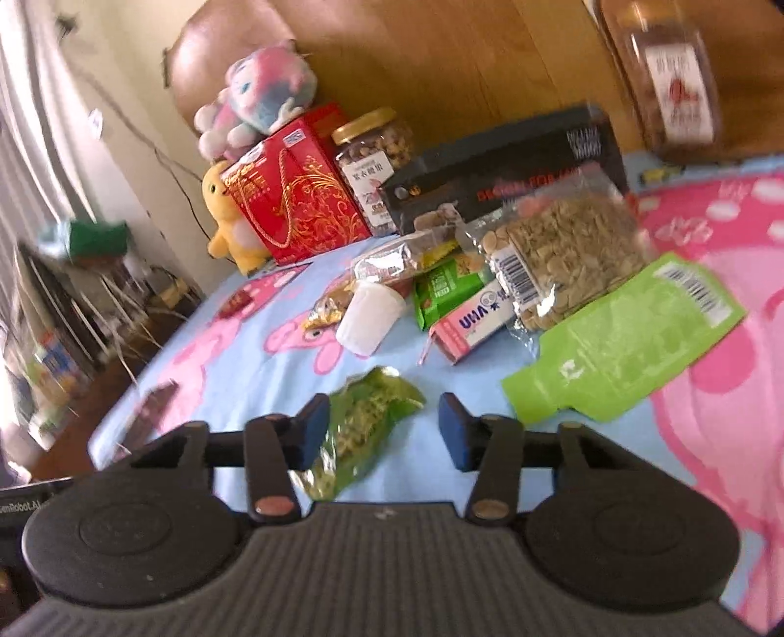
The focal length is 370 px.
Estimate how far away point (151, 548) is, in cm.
3.9
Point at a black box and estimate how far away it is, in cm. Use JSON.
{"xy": [477, 171], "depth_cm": 25.4}
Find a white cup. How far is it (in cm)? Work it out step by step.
Pixel: (377, 306)
Opposite edges: (353, 353), (386, 286)
Apparent size = sqrt((386 - 353)^2 + (353 - 286)^2) = 75 px
Real size ≈ 5.3 cm
Depth = focal length * real size / apparent size = 370 * 5.3 / 75 = 26.1 cm
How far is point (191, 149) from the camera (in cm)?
71.1
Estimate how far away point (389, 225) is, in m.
0.45
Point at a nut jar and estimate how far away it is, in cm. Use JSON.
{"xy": [374, 144], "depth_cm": 40.8}
